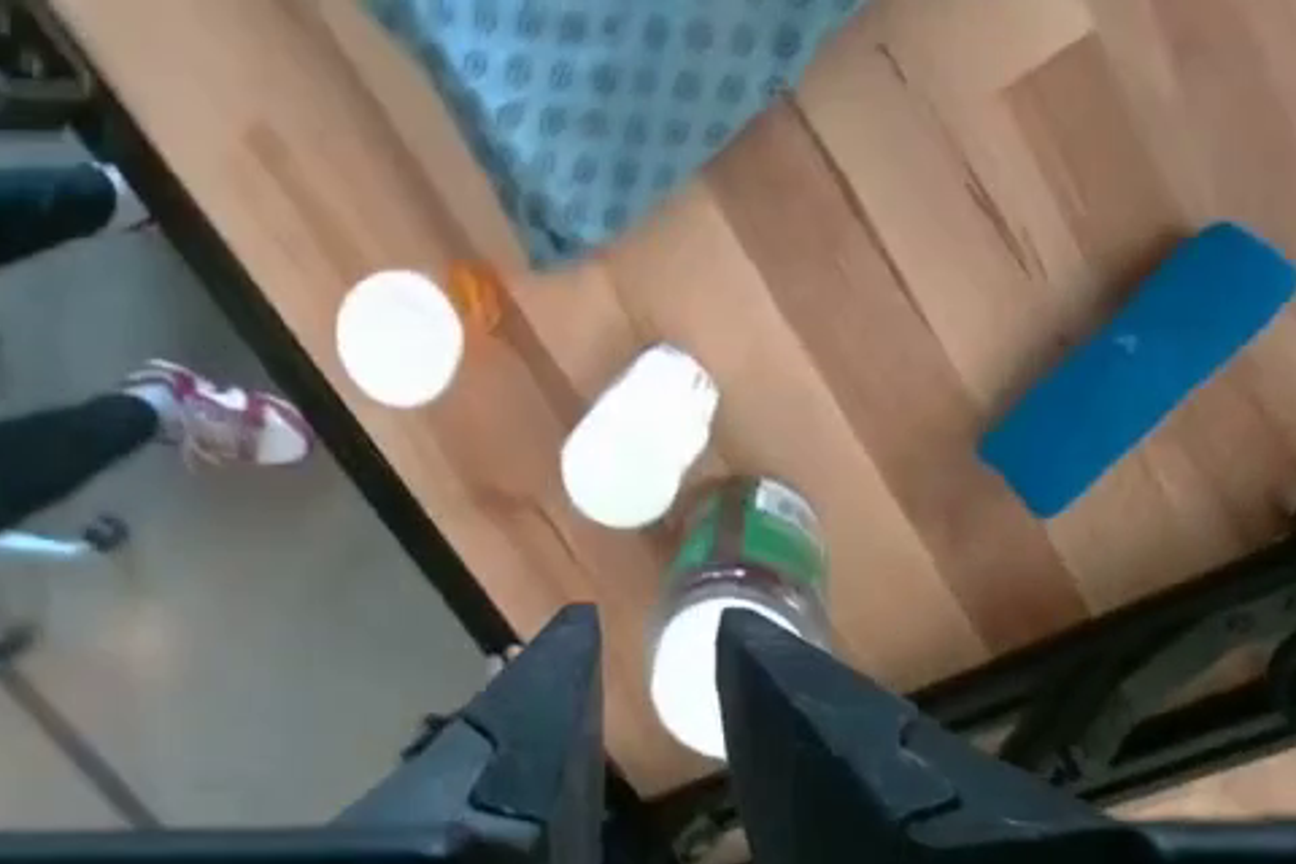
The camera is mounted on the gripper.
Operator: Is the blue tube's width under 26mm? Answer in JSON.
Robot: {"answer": false}
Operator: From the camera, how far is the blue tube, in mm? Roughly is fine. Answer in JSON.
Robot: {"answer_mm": 297}
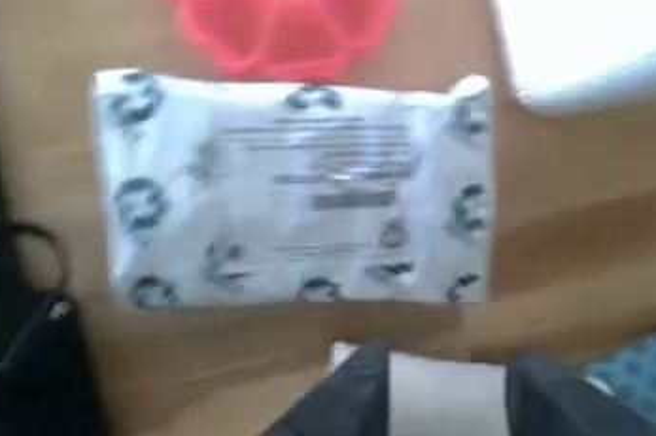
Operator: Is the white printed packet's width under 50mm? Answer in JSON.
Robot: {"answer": false}
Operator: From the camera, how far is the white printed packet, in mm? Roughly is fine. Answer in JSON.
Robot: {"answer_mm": 287}
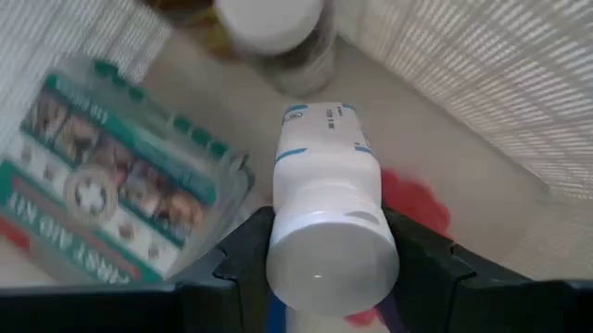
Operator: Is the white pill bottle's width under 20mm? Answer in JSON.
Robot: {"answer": false}
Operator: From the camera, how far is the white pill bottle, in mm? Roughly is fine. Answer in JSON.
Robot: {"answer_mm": 78}
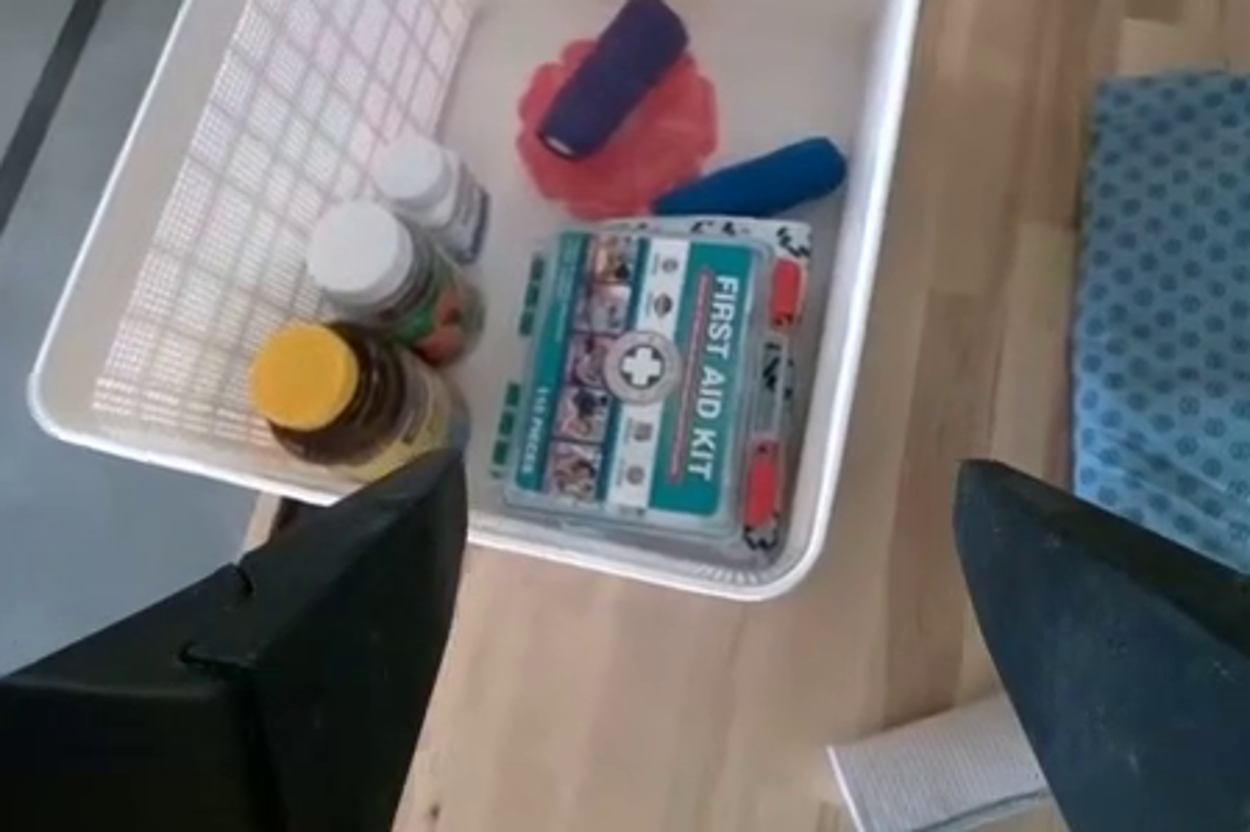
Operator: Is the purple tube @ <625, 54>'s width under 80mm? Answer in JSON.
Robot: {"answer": true}
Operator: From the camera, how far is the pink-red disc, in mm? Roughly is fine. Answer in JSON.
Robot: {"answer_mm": 534}
